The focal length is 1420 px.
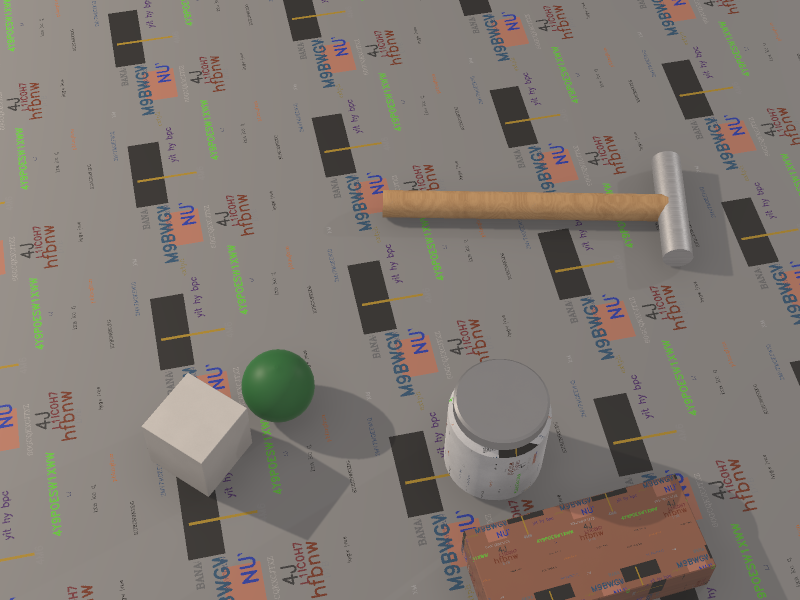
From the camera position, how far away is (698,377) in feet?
3.929

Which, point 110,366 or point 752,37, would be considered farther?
point 752,37

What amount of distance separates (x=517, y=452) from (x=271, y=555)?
0.209 m

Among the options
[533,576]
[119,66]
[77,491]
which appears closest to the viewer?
[533,576]

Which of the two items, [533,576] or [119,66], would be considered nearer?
[533,576]

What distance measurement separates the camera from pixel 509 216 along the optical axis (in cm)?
127.1

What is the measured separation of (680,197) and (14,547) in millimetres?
641

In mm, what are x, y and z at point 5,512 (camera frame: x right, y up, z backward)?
(-310, -167, -1118)

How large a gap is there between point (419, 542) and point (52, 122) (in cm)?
54.5

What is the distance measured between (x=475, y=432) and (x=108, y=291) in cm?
37.3

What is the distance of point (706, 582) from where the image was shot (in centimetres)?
109.1

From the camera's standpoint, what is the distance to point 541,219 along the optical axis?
1276 millimetres

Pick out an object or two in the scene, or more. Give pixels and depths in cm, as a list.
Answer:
- cube (197, 434): 109.4 cm
- box (593, 548): 107.0 cm

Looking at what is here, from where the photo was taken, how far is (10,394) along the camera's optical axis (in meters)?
1.177

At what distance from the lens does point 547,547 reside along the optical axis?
1.070 metres

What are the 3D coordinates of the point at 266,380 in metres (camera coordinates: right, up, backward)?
(-0.105, -0.064, -1.123)

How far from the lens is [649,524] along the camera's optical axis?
1.082m

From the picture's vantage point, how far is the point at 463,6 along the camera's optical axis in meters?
1.432
